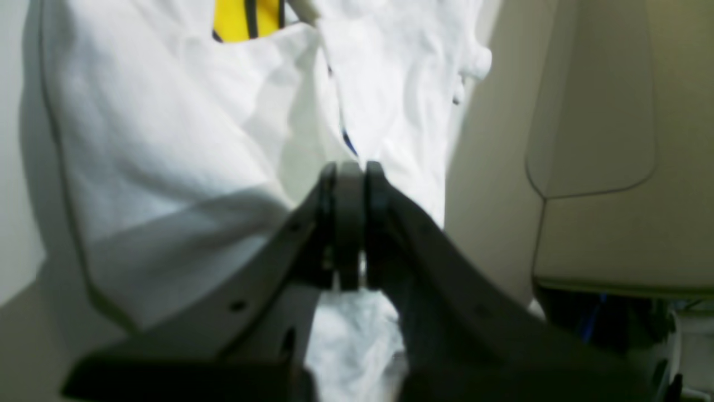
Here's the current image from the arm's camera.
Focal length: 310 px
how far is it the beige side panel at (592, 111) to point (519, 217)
Estimated: 15 cm.
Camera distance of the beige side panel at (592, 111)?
The beige side panel at (592, 111) sits about 33 cm away.
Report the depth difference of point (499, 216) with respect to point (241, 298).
By about 23 cm.
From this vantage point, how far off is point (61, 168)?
Roughly 15 cm.
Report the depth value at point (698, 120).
Close to 26 cm.
